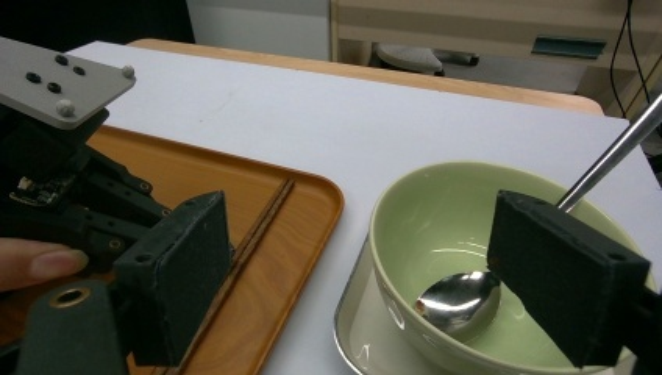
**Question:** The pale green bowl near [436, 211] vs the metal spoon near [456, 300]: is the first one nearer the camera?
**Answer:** No

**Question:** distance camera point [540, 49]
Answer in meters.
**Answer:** ~1.201 m

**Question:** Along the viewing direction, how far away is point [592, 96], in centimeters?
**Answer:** ~145.7 cm

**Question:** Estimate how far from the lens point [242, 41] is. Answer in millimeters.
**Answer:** ~1636 mm

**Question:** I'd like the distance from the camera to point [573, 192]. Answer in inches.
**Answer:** ~6.9 in

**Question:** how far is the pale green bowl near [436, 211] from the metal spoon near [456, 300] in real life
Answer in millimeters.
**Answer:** ~56 mm

